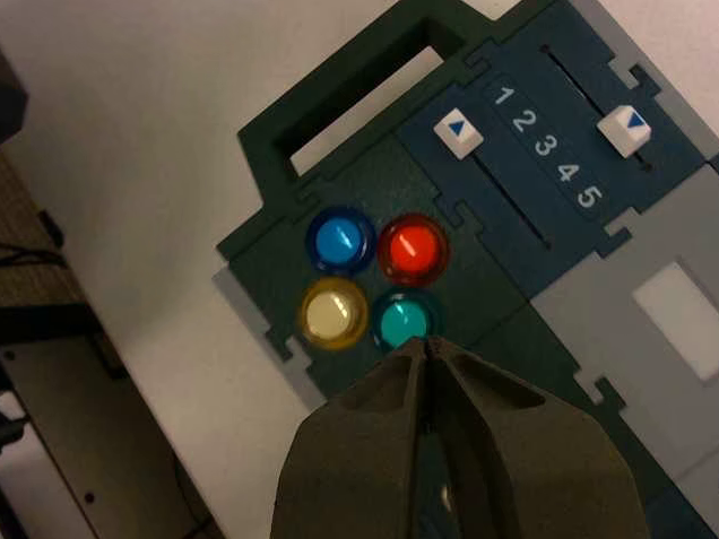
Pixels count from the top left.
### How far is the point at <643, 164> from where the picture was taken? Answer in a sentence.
Seen from the camera, the point at <643, 164> lies at a depth of 204 millimeters.

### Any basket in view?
no

